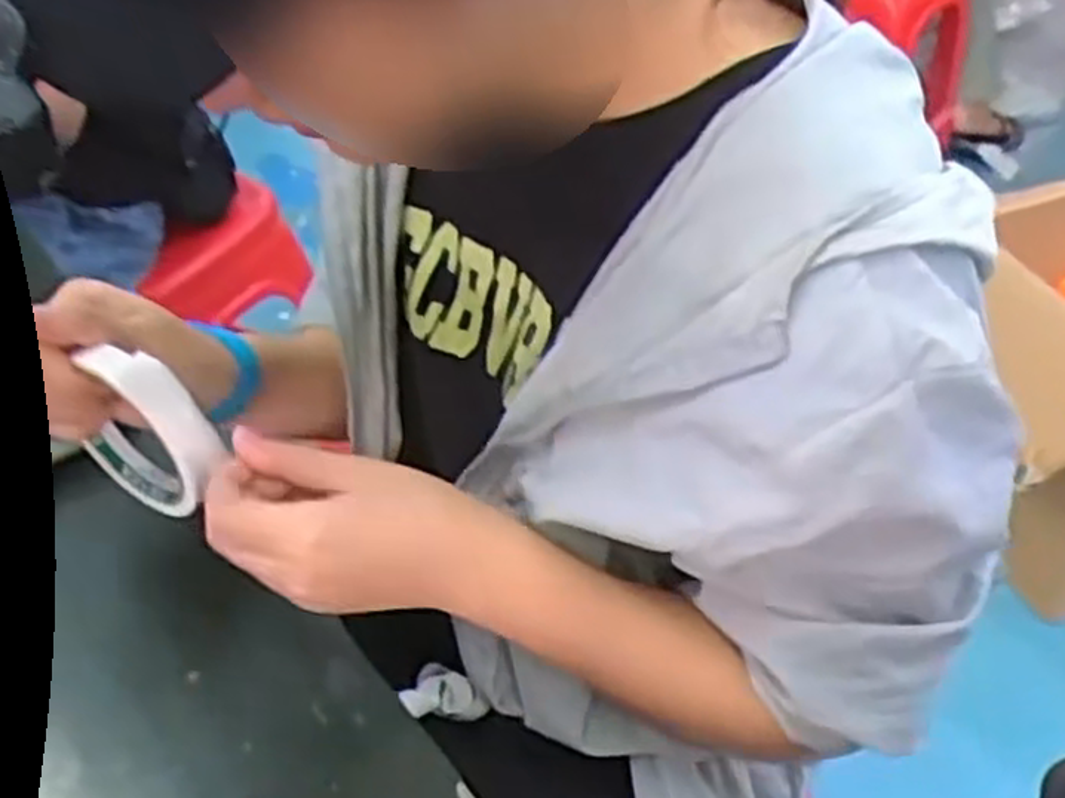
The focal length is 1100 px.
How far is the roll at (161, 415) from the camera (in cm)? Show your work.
Endpoints: (73, 355), (206, 488)
Physical size ≈ 8.7 cm
Size in pixels = √((206 − 73)² + (488 − 355)²) = 188 px
Distance from the camera = focal length × physical size ÷ size in pixels = 1100 × 8.7 ÷ 188 = 50.9 cm
